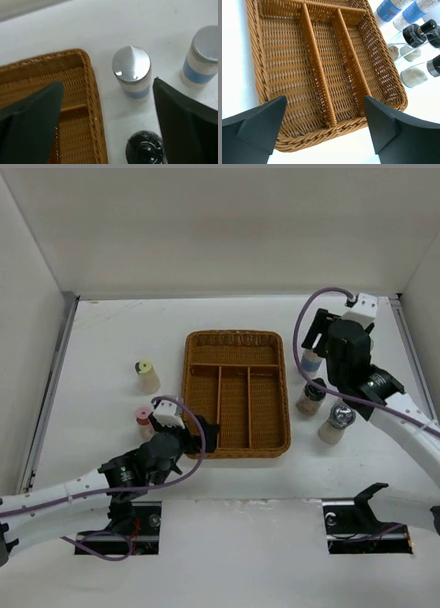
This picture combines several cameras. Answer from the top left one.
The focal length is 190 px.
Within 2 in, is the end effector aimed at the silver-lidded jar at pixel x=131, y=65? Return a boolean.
false
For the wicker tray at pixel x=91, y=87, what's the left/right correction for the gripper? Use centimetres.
left by 3.8 cm
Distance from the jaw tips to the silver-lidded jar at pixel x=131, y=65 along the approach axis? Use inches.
roughly 3.7 in
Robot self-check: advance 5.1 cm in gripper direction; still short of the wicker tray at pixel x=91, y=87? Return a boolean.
true
